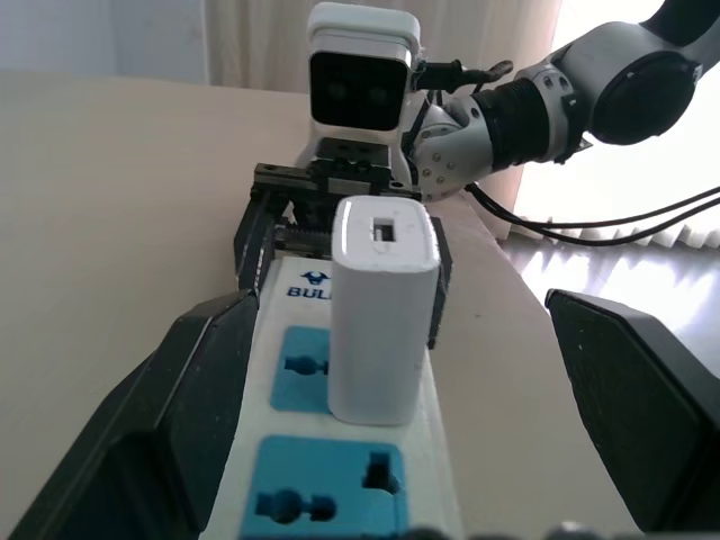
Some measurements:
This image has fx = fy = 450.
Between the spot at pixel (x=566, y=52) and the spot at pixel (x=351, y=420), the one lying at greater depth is the spot at pixel (x=566, y=52).
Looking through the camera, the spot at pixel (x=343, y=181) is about 8 inches away.
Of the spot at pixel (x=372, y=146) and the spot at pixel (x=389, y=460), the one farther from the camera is the spot at pixel (x=372, y=146).
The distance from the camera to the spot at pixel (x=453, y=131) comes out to 11 inches.
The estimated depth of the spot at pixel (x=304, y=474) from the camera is 4 inches.
